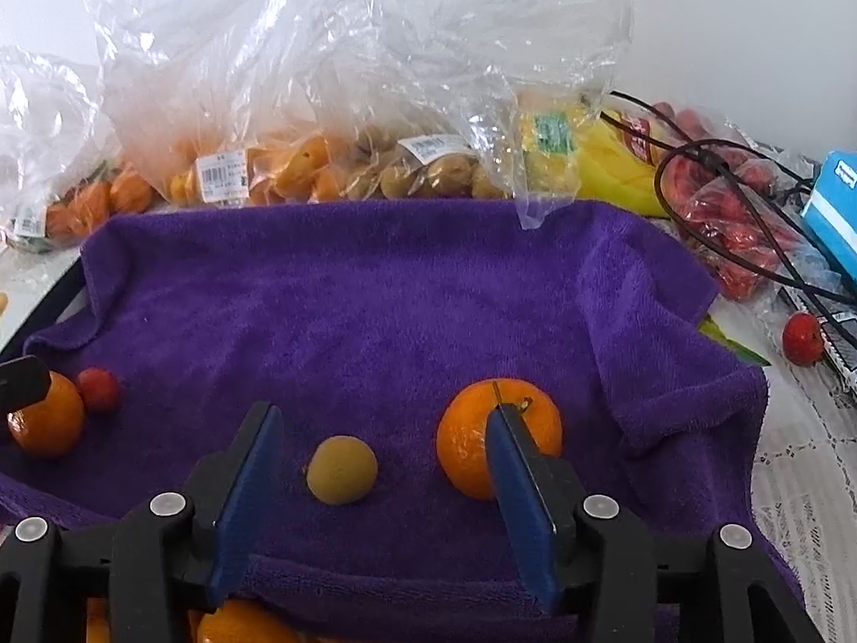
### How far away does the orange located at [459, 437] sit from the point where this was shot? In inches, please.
That's 6 in.

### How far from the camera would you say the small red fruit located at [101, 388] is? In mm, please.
Approximately 199 mm.

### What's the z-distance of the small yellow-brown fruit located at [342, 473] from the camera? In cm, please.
16 cm.

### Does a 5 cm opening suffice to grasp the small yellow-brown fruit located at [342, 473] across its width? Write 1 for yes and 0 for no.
1

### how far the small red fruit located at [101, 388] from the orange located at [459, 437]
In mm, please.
Close to 169 mm.

